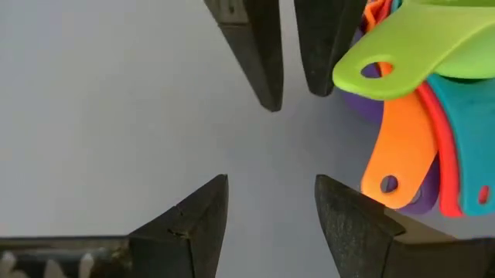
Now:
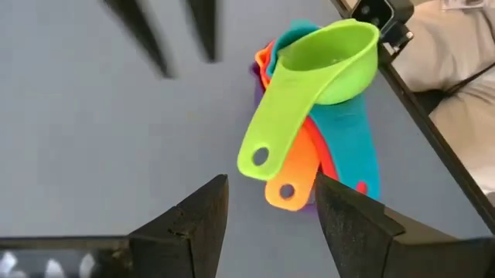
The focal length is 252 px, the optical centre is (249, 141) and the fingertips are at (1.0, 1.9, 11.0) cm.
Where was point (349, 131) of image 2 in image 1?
[484, 120]
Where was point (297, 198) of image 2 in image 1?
[400, 194]
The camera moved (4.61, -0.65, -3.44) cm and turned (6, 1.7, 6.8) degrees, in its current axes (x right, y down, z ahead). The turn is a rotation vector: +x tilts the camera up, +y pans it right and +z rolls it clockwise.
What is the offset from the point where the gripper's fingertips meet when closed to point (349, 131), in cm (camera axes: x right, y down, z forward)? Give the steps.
In image 1: (484, 120)
Lens distortion: small
Without the rotation = (484, 120) rotated by (-6, -1.7, -6.8) degrees = (466, 120)
Shift in x = 466 − 349 = 117 px
Pixels from centre = 466 − 249 = 217 px
Depth = (focal length × move right − pixels from centre × move ahead) / shift = (252 × 4.61 − 217 × (-3.44)) / 117 = (1161.72 − (-746.48)) / 117 = 1908.2 / 117 = 16.3 cm
Right of the camera = (x − centre x) × depth / focal length = (349 − 249) × 16.3 / 252 = 6.5 cm
Down from the camera = (y − centre y) × depth / focal length = (131 − 141) × 16.3 / 252 = -0.6 cm
From the fingertips = (right, down, depth) − fingertips = (6.5, -0.6, 16.3) − (1.0, 1.9, 11.0) = (5.5, -2.5, 5.3) cm
Between the fingers? no
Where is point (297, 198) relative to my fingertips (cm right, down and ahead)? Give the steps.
In image 1: (400, 194)
Lens distortion: small
Without the rotation = (400, 194) rotated by (-6, -1.7, -6.8) degrees = (400, 203)
Shift in x = 400 − 297 = 103 px
Pixels from centre = 400 − 249 = 151 px
Depth = (focal length × move right − pixels from centre × move ahead) / shift = (252 × 4.61 − 151 × (-3.44)) / 103 = (1161.72 − (-519.44)) / 103 = 1681.16 / 103 = 16.3 cm
Right of the camera = (x − centre x) × depth / focal length = (297 − 249) × 16.3 / 252 = 3.1 cm
Down from the camera = (y − centre y) × depth / focal length = (198 − 141) × 16.3 / 252 = 3.7 cm
From the fingertips = (right, down, depth) − fingertips = (3.1, 3.7, 16.3) − (1.0, 1.9, 11.0) = (2.1, 1.8, 5.3) cm
Between the fingers? no
